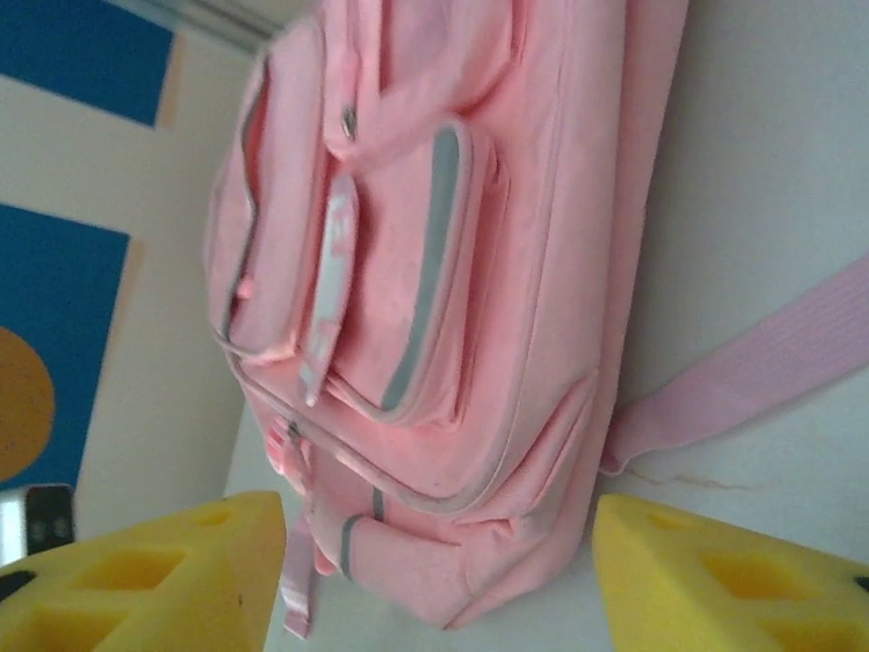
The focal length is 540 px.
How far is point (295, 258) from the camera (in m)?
0.311
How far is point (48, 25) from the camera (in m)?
0.471
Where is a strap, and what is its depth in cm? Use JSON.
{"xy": [761, 367], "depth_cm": 16.5}
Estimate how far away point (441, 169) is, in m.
0.187
